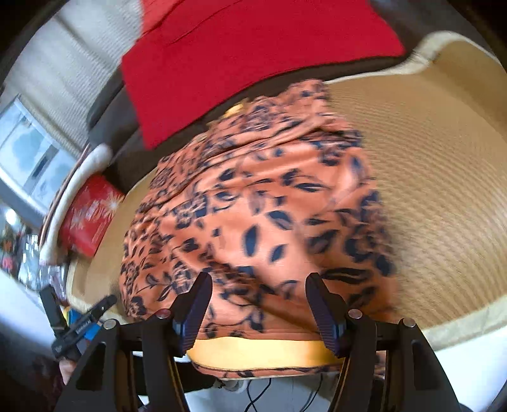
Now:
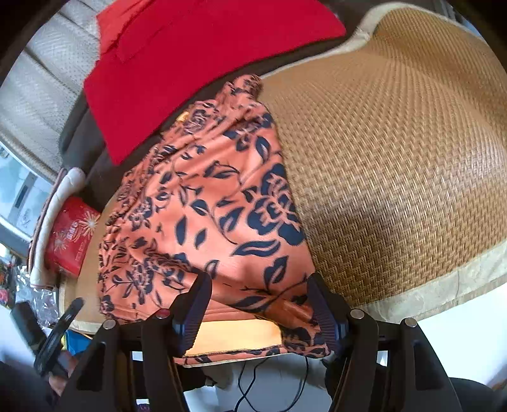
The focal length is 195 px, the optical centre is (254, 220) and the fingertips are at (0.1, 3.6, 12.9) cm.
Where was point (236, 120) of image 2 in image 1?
[315, 128]
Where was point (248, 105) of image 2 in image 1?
[328, 114]
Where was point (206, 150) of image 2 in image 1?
[283, 154]
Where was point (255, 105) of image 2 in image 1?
[337, 116]
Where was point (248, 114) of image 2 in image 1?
[331, 124]
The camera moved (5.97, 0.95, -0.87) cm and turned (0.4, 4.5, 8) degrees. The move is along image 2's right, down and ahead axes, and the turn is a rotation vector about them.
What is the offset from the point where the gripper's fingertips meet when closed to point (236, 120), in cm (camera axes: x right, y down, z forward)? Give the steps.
Match in image 1: (315, 128)
Lens distortion: too large to triangulate
Depth ≈ 25.4 cm
Right of the camera ≈ -2.6 cm
Down from the camera ≈ -14.4 cm
From the fingertips = (right, down, depth) − fingertips = (-2.6, -14.4, 25.4) − (0.1, 3.6, 12.9) = (-2.7, -18.0, 12.5) cm
Between the fingers? no
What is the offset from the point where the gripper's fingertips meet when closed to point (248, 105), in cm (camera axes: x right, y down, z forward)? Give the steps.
Match in image 1: (328, 114)
Lens distortion: too large to triangulate
Depth ≈ 25.2 cm
Right of the camera ≈ -0.8 cm
Down from the camera ≈ -17.1 cm
From the fingertips = (right, down, depth) − fingertips = (-0.8, -17.1, 25.2) − (0.1, 3.6, 12.9) = (-0.9, -20.7, 12.3) cm
Between the fingers? no
